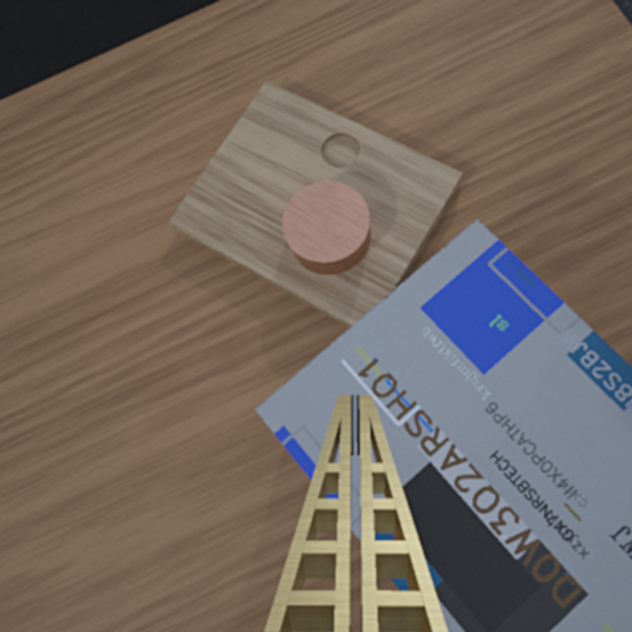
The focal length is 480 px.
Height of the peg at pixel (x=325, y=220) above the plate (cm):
2.0
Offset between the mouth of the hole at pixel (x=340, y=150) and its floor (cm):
0.4
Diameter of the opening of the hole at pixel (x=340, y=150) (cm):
2.4
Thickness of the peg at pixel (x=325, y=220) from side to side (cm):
4.9
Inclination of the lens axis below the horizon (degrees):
72
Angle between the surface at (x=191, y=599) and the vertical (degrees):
90
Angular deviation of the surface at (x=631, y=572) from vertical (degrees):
90
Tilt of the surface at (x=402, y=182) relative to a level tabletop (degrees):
0
